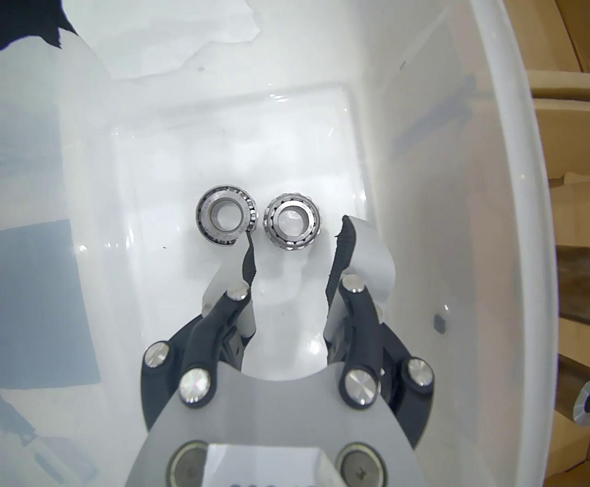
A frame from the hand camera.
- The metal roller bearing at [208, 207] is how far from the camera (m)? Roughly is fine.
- Around 0.14m.
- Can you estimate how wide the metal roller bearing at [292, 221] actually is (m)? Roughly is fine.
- Around 0.04m.
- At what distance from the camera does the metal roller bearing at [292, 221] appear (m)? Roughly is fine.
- Around 0.15m.
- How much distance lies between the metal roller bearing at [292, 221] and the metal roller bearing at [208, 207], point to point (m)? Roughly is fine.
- Around 0.05m.
